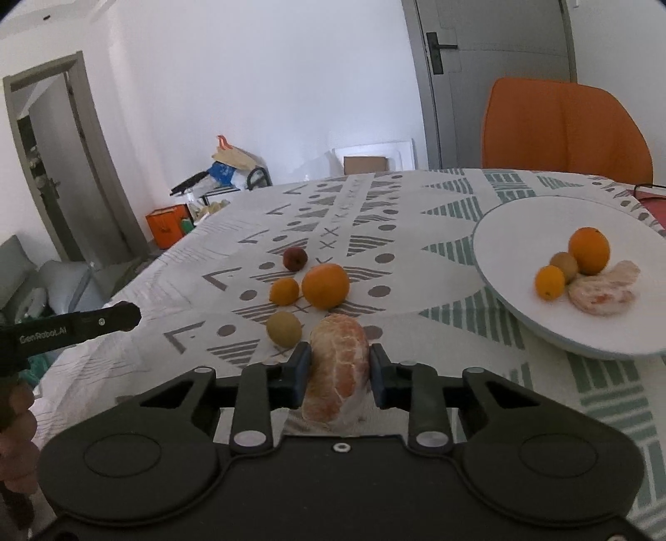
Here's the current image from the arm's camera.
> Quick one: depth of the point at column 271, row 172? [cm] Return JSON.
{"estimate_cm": 190.1}
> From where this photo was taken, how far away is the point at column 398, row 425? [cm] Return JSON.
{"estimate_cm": 15.3}
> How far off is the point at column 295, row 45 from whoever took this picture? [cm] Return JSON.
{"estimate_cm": 137.6}
